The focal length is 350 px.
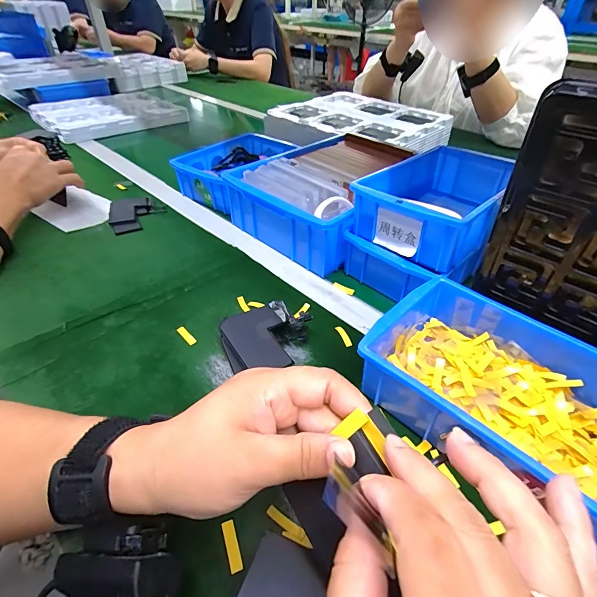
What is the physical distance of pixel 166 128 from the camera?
0.947 metres

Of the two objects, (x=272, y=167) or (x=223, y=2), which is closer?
(x=272, y=167)

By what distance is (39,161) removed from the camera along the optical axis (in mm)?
521

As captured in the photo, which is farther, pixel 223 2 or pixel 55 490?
pixel 223 2

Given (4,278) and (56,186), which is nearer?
(4,278)

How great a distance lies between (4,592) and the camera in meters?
0.770

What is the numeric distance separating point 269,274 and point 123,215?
282 mm

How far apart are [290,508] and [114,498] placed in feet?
0.414

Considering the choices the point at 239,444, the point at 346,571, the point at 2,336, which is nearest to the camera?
the point at 346,571

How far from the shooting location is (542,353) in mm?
305

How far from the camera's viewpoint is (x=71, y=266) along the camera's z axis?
1.515ft

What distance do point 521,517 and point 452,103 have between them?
106.3 cm

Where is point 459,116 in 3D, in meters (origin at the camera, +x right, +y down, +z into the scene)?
(0.425, -0.481, 0.935)

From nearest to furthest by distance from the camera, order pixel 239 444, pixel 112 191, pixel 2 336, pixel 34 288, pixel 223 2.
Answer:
pixel 239 444
pixel 2 336
pixel 34 288
pixel 112 191
pixel 223 2

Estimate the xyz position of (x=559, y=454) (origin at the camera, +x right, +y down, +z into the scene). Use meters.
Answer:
(0.188, 0.112, 0.255)

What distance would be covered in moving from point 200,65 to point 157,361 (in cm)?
151.2

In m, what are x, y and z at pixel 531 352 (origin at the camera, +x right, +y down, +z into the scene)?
(0.205, 0.047, 0.312)

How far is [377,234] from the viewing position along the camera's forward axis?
1.285 ft

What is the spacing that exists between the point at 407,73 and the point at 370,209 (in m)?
0.788

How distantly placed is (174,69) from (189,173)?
1085 mm

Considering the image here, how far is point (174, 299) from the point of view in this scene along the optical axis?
0.419 m

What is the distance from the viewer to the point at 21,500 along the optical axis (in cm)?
19.1

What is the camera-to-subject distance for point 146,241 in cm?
51.9
